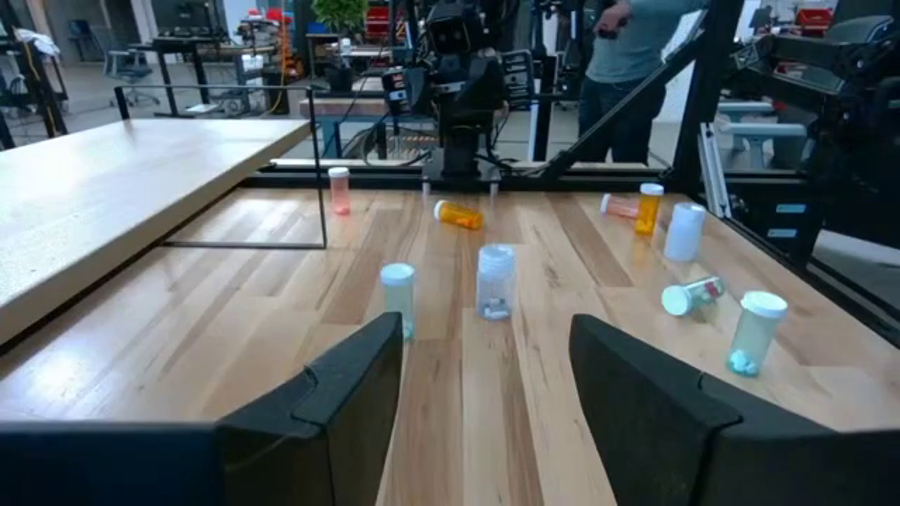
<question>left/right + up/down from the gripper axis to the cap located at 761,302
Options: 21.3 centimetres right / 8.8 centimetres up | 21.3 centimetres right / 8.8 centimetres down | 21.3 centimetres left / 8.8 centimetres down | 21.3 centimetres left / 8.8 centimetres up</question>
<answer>21.3 centimetres right / 8.8 centimetres down</answer>
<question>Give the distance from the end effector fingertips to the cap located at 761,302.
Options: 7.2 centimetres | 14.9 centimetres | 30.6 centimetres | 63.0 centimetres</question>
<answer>30.6 centimetres</answer>
